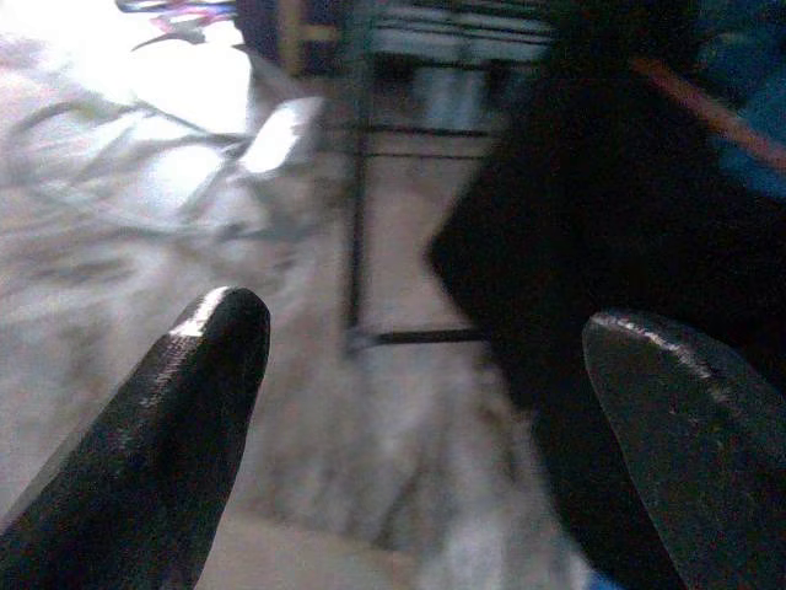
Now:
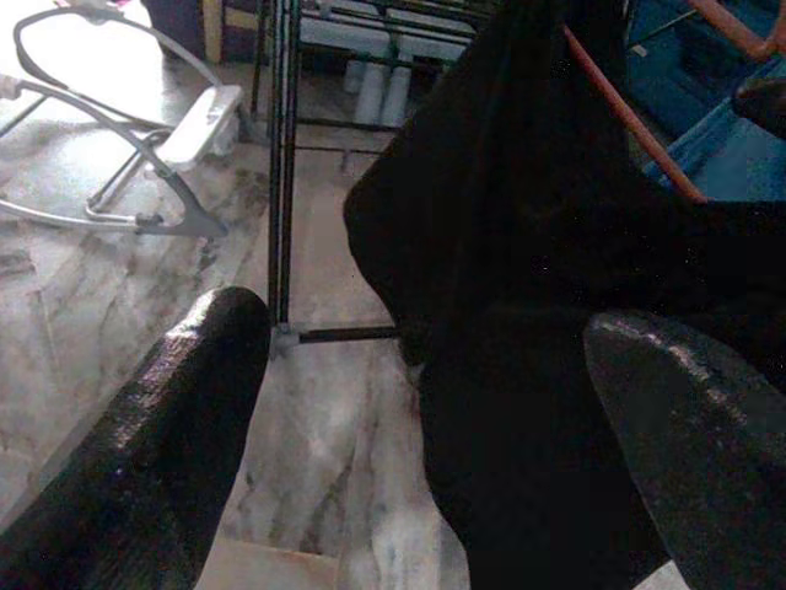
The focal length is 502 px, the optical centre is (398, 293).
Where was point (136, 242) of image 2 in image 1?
[220, 248]
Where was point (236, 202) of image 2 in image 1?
[314, 208]
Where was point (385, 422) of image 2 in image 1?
[457, 425]
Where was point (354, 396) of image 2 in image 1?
[426, 398]
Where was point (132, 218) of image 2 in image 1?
[215, 225]
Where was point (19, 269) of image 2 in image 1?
[120, 273]
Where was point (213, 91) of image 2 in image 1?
[293, 103]
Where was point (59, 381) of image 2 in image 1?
hidden
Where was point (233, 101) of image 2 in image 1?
[314, 111]
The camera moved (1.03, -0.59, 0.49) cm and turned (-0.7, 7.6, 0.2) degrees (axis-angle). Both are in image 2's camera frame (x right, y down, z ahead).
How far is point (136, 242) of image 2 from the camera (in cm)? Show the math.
Same point in image 1: (220, 248)
Lens distortion: small
Corrected for the turn = (220, 248) rotated by (0.7, -7.6, -0.2) degrees = (140, 240)
Shift in x = 140 - 136 = 4 px, too small to triangulate
Depth ≈ 96.9 cm
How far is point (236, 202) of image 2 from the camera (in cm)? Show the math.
Same point in image 1: (314, 208)
Lens distortion: small
Corrected for the turn = (314, 208) rotated by (0.7, -7.6, -0.2) degrees = (243, 199)
Shift in x = 243 - 236 = 7 px, too small to triangulate
Depth ≈ 111.9 cm
